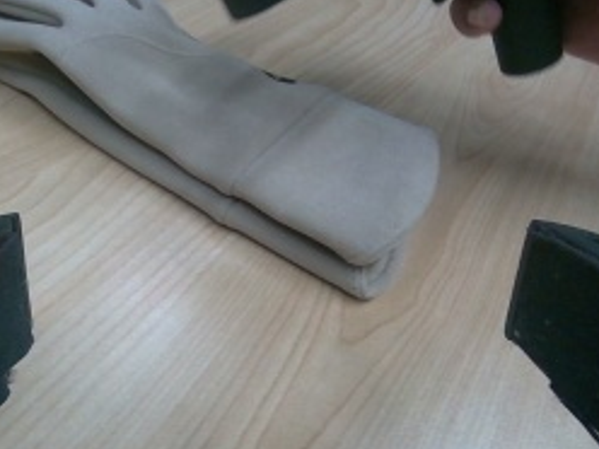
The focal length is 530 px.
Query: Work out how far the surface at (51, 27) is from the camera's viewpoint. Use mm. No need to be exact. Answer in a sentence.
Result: The range from the camera to the surface at (51, 27) is 209 mm.
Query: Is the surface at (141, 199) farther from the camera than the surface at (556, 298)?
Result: yes
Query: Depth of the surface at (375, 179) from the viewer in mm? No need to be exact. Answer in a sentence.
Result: The surface at (375, 179) lies at roughly 192 mm from the camera.
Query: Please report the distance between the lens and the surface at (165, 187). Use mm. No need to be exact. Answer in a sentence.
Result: The z-distance from the camera to the surface at (165, 187) is 202 mm.
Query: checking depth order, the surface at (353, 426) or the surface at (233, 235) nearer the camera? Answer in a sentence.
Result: Between the surface at (353, 426) and the surface at (233, 235), the one that comes first in depth is the surface at (353, 426).
